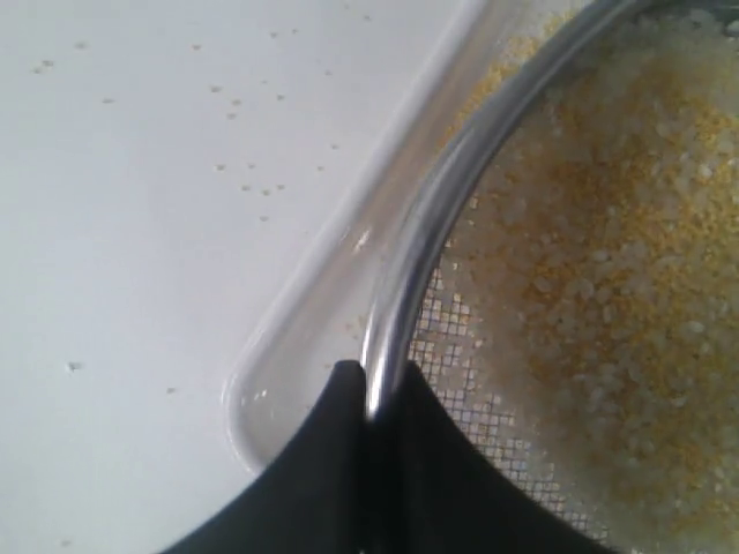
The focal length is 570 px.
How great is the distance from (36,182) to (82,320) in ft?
0.145

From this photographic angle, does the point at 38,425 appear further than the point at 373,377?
Yes

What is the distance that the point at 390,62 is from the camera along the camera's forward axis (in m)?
0.192

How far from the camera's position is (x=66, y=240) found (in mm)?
177

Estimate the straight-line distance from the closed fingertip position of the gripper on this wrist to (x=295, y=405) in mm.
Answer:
84

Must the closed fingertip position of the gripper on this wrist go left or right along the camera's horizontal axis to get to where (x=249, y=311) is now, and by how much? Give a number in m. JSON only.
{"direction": "left", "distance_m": 0.041}

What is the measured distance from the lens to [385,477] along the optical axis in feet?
0.318

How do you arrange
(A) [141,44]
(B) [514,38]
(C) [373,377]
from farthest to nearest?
(B) [514,38] > (A) [141,44] > (C) [373,377]

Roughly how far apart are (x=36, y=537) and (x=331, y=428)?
154mm

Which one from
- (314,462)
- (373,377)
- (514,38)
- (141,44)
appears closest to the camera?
(314,462)

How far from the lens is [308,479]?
7.4 centimetres

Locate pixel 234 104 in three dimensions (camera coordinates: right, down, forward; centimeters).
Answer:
(-4.3, -4.7, 18.3)

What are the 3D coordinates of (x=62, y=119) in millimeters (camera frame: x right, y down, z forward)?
(-92, -40, 173)

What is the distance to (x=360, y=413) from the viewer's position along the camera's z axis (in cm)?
9.4

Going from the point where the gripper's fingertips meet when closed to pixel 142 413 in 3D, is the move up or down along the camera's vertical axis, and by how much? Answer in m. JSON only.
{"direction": "down", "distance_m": 0.021}

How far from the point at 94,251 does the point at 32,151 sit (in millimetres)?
34

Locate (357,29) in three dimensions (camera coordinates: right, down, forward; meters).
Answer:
(-0.003, -0.074, 0.189)

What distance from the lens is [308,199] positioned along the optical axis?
192 mm

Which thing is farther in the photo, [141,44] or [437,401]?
[141,44]

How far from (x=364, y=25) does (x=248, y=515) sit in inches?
6.40

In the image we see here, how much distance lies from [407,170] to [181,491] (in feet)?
0.435

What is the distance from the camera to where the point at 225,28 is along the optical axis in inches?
7.09

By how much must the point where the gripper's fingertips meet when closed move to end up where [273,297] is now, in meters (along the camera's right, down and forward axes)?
(-0.034, -0.016, 0.072)

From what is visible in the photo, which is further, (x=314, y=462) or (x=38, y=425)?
(x=38, y=425)

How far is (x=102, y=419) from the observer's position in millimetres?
185

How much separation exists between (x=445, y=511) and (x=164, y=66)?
6.25 inches

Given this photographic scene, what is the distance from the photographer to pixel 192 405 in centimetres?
19.1
